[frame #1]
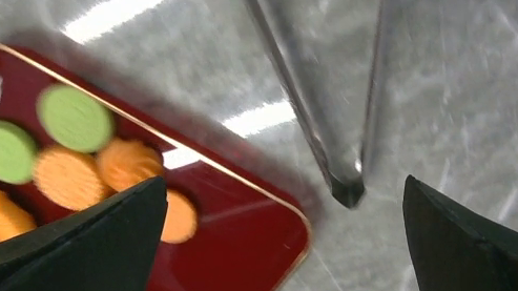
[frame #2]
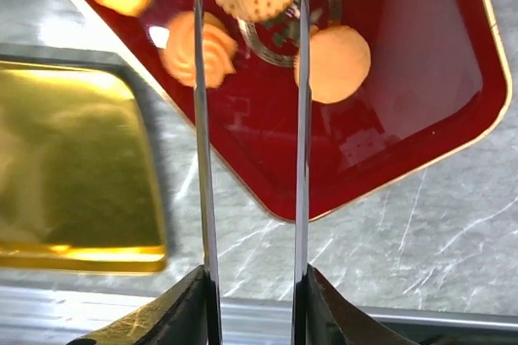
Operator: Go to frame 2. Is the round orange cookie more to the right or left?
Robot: right
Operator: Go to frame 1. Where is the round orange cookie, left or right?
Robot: left
